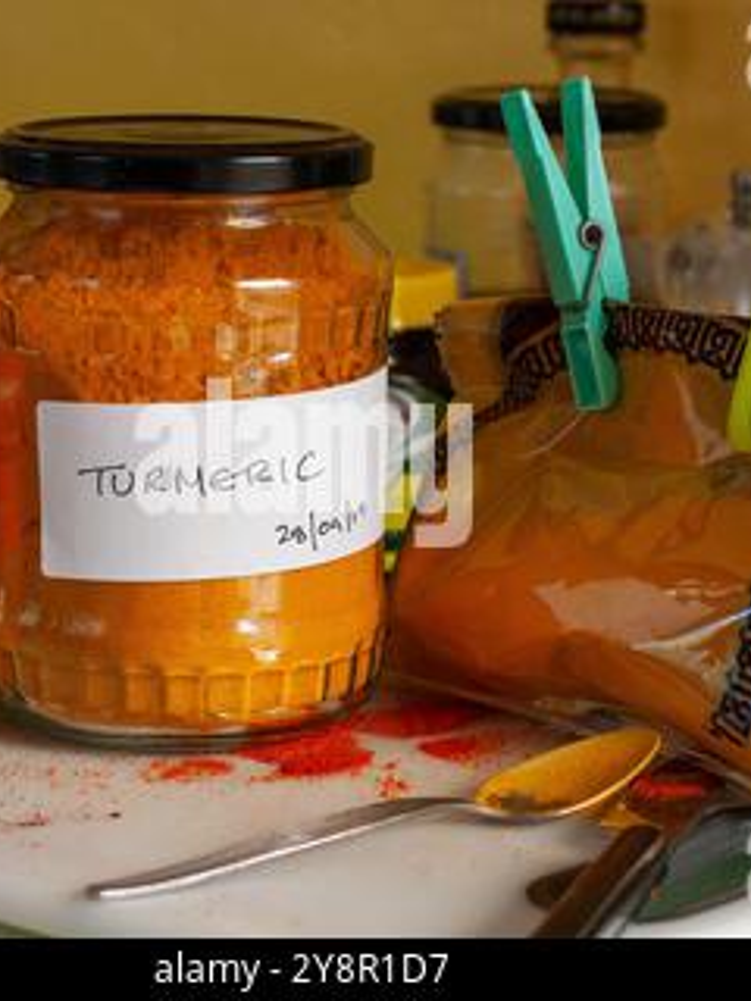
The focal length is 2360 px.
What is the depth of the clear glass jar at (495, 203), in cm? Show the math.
Endpoints: (426, 196), (661, 196)
True size ≈ 11.1 cm
Apparent size = 661 − 426 = 235 px
Distance from the camera = focal length × true size ÷ apparent size = 2360 × 11.1 ÷ 235 = 111.5 cm
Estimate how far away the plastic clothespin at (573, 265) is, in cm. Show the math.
Endpoints: (530, 92), (594, 411)
True size ≈ 10.7 cm
Apparent size = √((594 − 530)² + (411 − 92)²) = 325 px
Distance from the camera = focal length × true size ÷ apparent size = 2360 × 10.7 ÷ 325 = 77.7 cm
